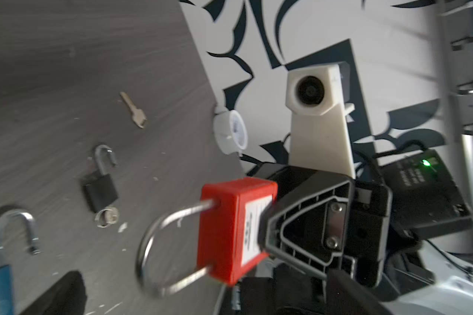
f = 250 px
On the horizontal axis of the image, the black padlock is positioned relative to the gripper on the left.
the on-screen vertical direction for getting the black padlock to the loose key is up
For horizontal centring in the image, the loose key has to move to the right.
